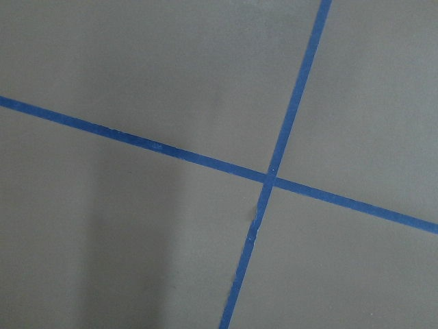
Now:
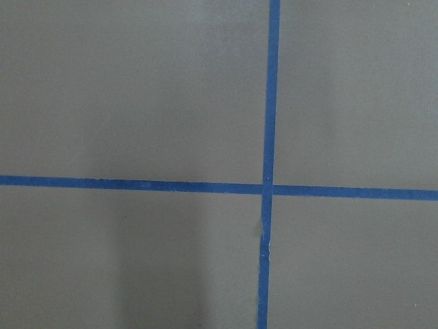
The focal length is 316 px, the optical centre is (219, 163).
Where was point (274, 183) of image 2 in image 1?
[277, 175]
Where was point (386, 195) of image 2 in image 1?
[374, 212]
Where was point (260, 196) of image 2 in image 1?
[261, 184]
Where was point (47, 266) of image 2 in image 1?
[41, 199]
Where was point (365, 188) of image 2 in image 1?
[358, 201]
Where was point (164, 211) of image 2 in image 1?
[168, 175]
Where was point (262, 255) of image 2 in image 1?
[248, 238]
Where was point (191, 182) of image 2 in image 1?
[200, 155]
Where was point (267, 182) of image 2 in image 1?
[271, 173]
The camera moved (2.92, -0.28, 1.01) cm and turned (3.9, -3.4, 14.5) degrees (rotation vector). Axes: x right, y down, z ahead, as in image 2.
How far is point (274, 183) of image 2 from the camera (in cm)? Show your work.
Same point in image 1: (277, 175)
Lens distortion: small
Without the rotation = (277, 175) rotated by (-3.9, 3.4, -14.5) degrees = (301, 179)
Shift in x = 301 - 274 = 27 px
Pixels from centre = 301 - 219 = 82 px
Depth = (focal length * move right - pixels from centre * move ahead) / shift = (316 * 2.92 - 82 * 1.01) / 27 = (922.72 - 82.82) / 27 = 839.9 / 27 = 31.1 cm
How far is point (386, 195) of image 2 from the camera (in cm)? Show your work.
Same point in image 1: (374, 212)
Lens distortion: small
Without the rotation = (374, 212) rotated by (-3.9, 3.4, -14.5) degrees = (410, 191)
Shift in x = 410 - 386 = 24 px
Pixels from centre = 410 - 219 = 191 px
Depth = (focal length * move right - pixels from centre * move ahead) / shift = (316 * 2.92 - 191 * 1.01) / 24 = (922.72 - 192.91) / 24 = 729.81 / 24 = 30.4 cm
